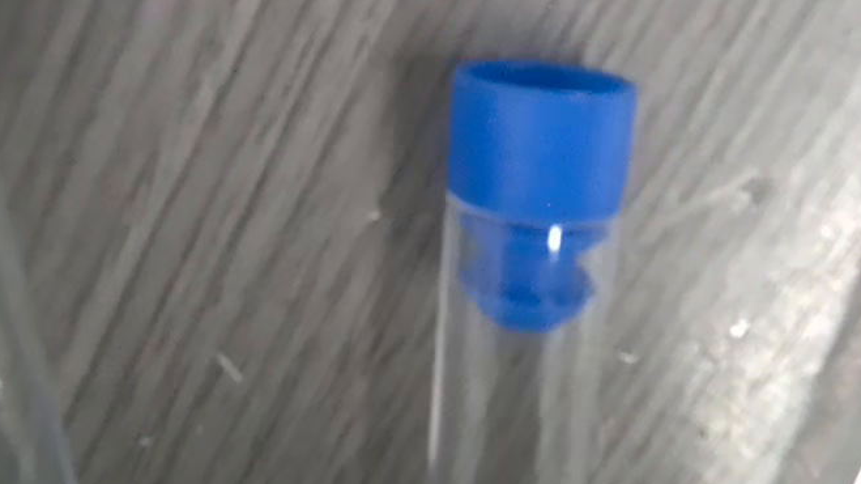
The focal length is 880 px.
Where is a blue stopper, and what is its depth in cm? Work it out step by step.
Pixel: (545, 123)
Endpoints: (449, 190), (622, 204)
Span in pixels = √((622 - 449)² + (204 - 190)²) = 174 px
True span ≈ 1.5 cm
Depth = focal length × true span / span in pixels = 880 × 1.5 / 174 = 7.6 cm
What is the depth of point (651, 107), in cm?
8.1
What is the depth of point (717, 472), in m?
0.089
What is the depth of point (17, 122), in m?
0.083
